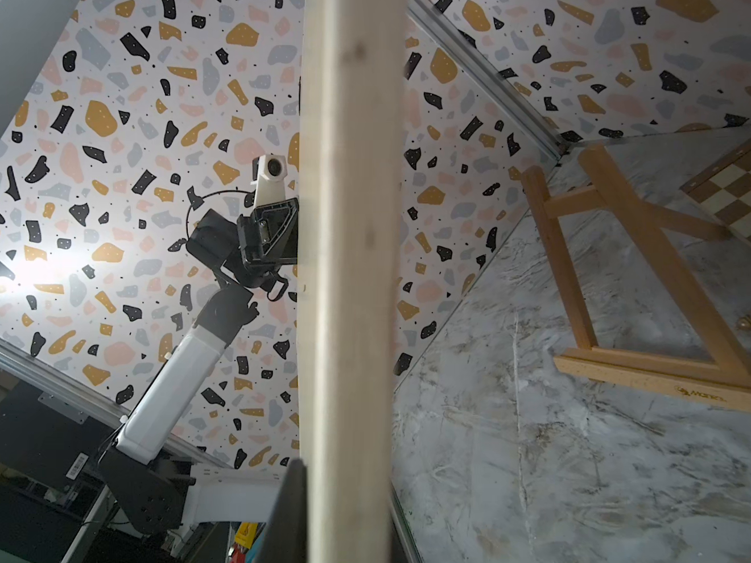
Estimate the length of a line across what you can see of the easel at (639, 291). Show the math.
Real size ≈ 24.0 cm
Opposite edges: (592, 146), (674, 395)
Apparent size = √((674 - 592)² + (395 - 146)²) = 262 px
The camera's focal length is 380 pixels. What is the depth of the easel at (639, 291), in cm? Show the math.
Distance from the camera = focal length · real size / apparent size = 380 · 24.0 / 262 = 34.8 cm
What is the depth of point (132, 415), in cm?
50.6
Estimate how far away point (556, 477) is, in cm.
46.2
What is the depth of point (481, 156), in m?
0.848
